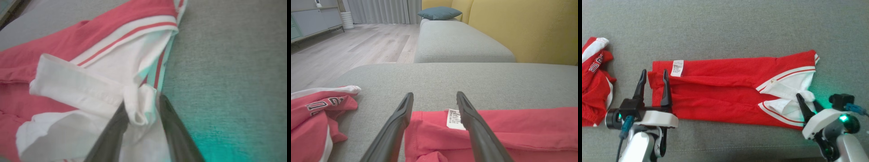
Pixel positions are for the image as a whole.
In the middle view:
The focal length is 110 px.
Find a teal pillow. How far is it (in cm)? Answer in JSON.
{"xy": [438, 12], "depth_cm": 143.3}
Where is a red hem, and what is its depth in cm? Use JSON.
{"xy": [515, 125], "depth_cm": 17.4}
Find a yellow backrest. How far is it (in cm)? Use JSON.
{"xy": [526, 27], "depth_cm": 56.3}
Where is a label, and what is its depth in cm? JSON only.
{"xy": [453, 119], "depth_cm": 15.7}
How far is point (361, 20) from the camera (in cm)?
316.7
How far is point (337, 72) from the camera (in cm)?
101.3
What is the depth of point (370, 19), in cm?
317.5
